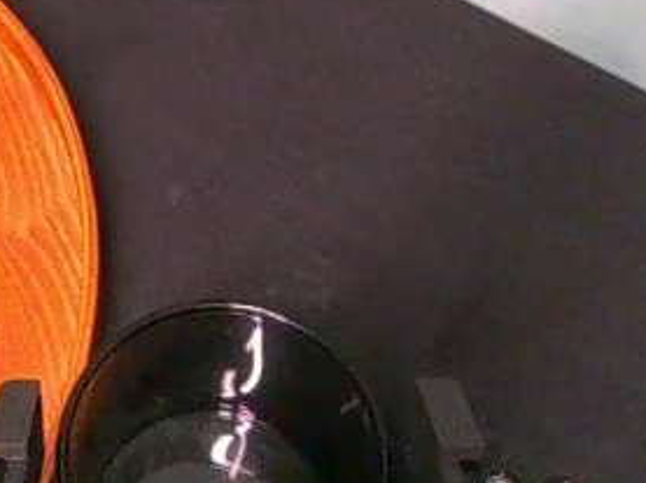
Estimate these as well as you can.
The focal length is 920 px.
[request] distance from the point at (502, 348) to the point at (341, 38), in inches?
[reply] 4.9 in
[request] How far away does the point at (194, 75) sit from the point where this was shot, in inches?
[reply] 12.3 in
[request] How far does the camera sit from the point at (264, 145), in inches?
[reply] 11.7 in
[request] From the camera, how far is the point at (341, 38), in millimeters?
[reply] 328 mm
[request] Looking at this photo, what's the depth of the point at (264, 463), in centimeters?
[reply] 21.1 cm
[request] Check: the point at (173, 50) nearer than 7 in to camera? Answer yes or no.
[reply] No
